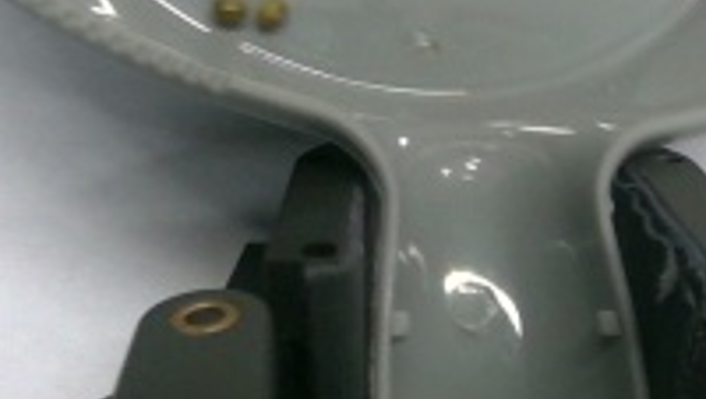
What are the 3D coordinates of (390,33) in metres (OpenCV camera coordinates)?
(0.005, -0.023, 0.109)

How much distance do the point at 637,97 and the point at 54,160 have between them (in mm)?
80

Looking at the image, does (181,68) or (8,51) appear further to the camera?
(8,51)

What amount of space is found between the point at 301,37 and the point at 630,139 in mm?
46

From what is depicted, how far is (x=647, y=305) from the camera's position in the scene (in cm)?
7.9

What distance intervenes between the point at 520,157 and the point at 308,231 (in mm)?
30

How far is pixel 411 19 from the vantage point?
0.360 ft

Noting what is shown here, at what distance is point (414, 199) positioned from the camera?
9.1 cm

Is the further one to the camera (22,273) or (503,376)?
(22,273)

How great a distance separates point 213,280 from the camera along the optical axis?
109 mm

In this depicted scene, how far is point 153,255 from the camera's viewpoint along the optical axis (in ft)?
0.356

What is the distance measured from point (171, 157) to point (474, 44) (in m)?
0.046

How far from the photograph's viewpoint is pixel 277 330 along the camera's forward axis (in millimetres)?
74

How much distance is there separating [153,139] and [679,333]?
0.255 ft

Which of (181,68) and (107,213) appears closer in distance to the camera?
(181,68)

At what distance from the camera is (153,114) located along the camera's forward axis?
0.117 m

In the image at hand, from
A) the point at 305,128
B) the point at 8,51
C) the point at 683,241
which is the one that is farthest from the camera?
the point at 8,51

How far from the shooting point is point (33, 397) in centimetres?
10.0

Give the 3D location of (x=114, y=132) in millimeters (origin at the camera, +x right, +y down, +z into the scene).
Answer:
(-34, -9, 115)

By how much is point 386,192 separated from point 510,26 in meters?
0.037

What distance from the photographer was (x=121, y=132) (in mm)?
115

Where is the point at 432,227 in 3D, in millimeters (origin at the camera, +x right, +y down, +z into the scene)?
(9, 3, 89)

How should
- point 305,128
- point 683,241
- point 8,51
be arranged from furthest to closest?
point 8,51
point 305,128
point 683,241
